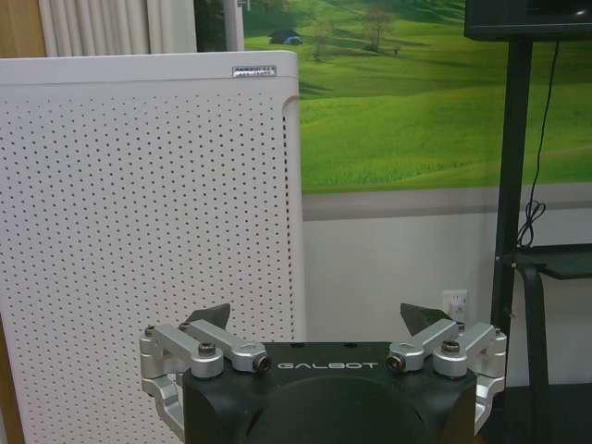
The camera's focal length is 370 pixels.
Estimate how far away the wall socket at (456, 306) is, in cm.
118.7
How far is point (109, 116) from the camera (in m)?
0.590
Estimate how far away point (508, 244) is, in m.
1.043
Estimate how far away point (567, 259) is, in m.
1.001
